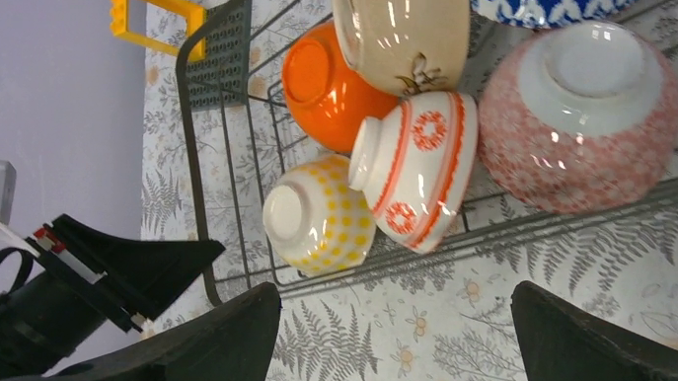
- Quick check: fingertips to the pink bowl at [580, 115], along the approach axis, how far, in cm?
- 9.5 cm from the fingertips.
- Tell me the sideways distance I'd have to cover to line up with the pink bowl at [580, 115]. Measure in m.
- Around 0.089 m to the right.
